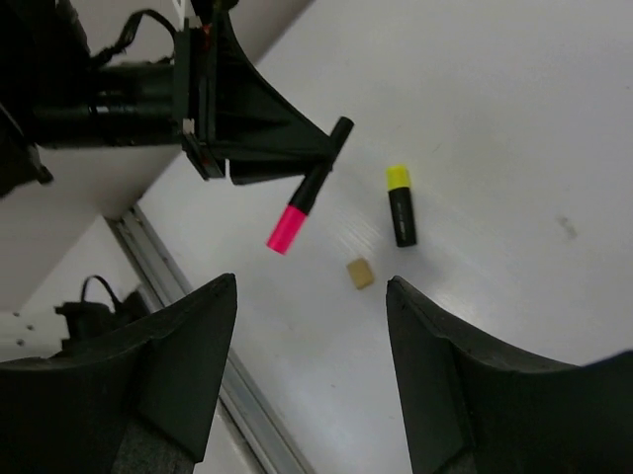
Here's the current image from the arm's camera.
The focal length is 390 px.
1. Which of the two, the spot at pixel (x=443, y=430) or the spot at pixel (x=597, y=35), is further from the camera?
the spot at pixel (x=597, y=35)
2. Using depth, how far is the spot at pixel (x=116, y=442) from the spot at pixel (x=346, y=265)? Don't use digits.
four hundred twenty-one millimetres
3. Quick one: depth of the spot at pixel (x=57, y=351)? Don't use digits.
four hundred twenty-four millimetres
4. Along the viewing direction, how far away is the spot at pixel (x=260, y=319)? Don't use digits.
five hundred twenty-one millimetres
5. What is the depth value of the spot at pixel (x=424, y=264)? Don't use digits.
four hundred fifty-four millimetres
